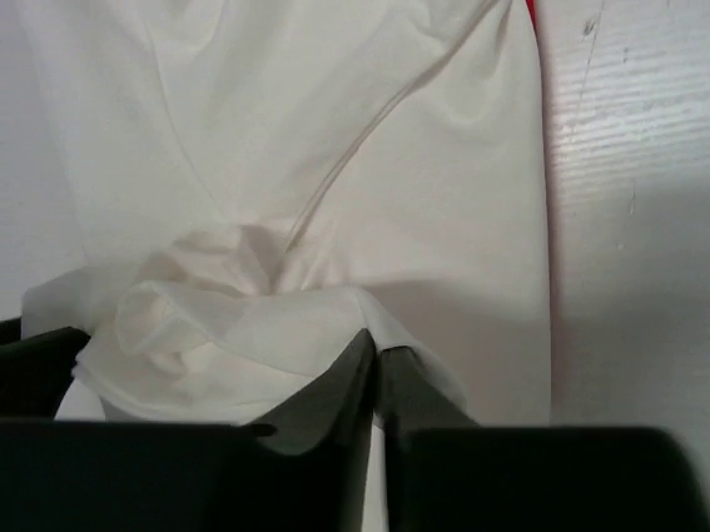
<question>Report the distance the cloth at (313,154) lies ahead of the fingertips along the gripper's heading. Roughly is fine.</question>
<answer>Approximately 9cm</answer>
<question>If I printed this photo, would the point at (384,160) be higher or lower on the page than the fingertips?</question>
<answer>Higher</answer>
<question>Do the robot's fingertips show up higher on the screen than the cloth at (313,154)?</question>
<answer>No</answer>
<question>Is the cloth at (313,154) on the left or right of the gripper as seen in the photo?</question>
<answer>Left</answer>
